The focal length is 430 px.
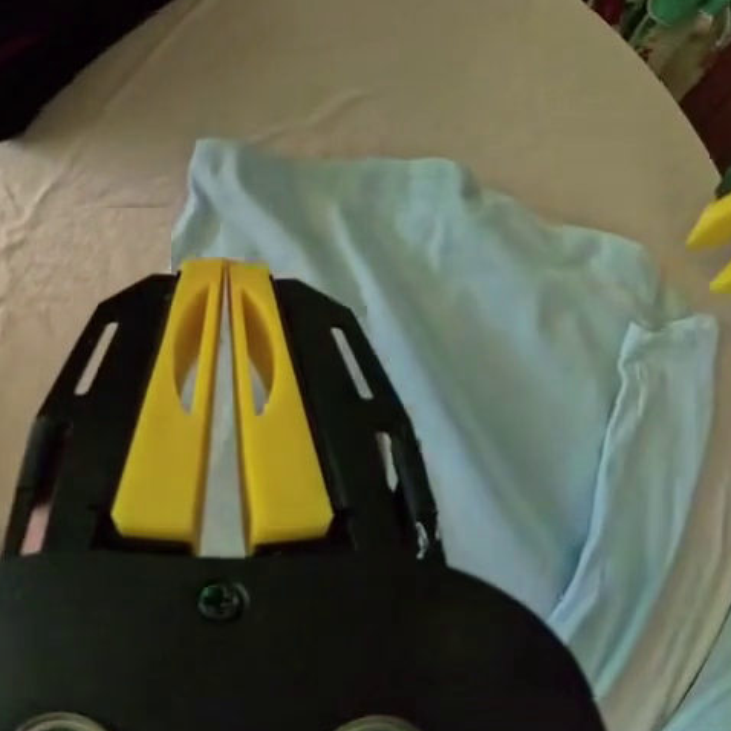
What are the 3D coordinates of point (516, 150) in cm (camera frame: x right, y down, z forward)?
(11.5, -14.2, 27.9)

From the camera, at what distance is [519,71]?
297mm

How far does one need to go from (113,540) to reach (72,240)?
221mm

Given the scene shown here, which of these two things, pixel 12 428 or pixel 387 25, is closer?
pixel 12 428

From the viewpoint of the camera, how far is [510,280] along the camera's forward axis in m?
0.252

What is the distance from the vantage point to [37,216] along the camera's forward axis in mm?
200

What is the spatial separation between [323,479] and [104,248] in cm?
21.1

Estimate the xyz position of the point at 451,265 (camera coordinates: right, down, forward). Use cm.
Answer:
(5.1, -5.5, 24.5)

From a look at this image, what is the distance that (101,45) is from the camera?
214 millimetres

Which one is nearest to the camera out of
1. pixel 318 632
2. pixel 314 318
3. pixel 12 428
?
pixel 318 632

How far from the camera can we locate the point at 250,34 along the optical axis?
250 mm

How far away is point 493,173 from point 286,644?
0.944 ft

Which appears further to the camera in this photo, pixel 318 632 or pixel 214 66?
pixel 214 66

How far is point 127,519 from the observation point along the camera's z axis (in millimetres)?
59

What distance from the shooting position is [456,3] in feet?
0.983

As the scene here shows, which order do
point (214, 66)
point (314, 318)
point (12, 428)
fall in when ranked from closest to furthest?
point (314, 318) → point (12, 428) → point (214, 66)

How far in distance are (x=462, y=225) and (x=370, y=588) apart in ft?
0.743

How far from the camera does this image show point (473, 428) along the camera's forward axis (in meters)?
0.241

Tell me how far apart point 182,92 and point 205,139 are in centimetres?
5.0

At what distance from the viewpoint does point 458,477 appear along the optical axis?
23.6 cm

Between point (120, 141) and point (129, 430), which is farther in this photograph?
point (120, 141)

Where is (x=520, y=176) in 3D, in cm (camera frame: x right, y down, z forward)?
(11.3, -12.0, 27.5)

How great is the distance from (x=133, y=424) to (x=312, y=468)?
3.3cm
